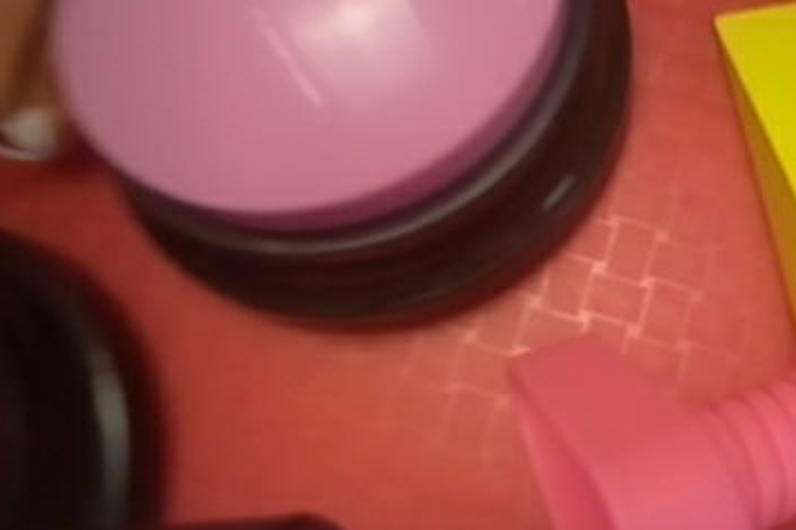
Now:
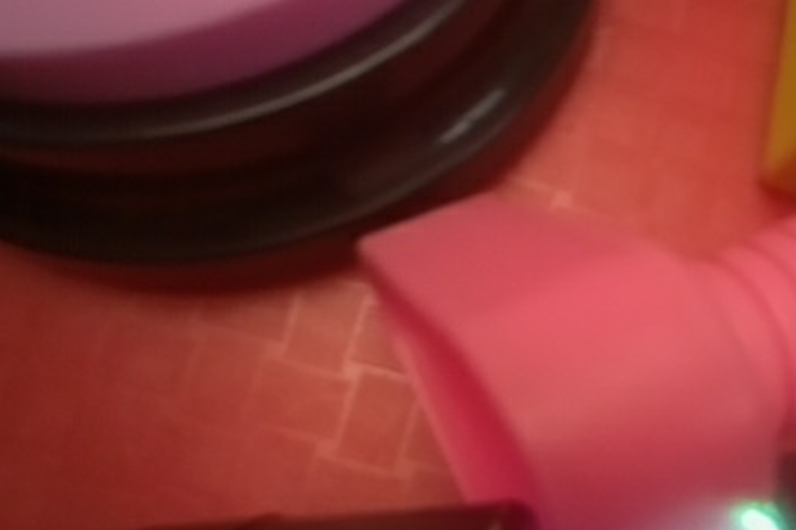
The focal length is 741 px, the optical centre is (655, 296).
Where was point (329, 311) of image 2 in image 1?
[440, 345]
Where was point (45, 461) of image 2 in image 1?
[256, 441]
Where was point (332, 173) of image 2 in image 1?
[439, 261]
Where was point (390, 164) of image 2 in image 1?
[476, 253]
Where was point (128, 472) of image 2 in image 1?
[309, 450]
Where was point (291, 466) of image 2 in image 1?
[413, 449]
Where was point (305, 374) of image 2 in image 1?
[423, 388]
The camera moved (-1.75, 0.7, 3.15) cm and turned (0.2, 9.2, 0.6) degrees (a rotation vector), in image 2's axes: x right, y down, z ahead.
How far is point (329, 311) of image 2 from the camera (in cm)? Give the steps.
Match in image 1: (440, 345)
Lens distortion: small
With the camera's turn undone = (440, 345) rotated by (-0.2, -9.2, -0.6) degrees = (304, 354)
Shift in y = 354 - 311 = 43 px
Pixels from centre = 354 - 296 = 58 px
Depth = (focal length · move down - pixels from centre · move ahead) / shift = (741 · 0.7 - 58 · 3.15) / 43 = (518.7 - 182.7) / 43 = 336 / 43 = 7.8 cm
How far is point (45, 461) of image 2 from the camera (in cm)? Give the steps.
Match in image 1: (256, 441)
Lens distortion: too large to triangulate
Estimated depth ≈ 7.1 cm
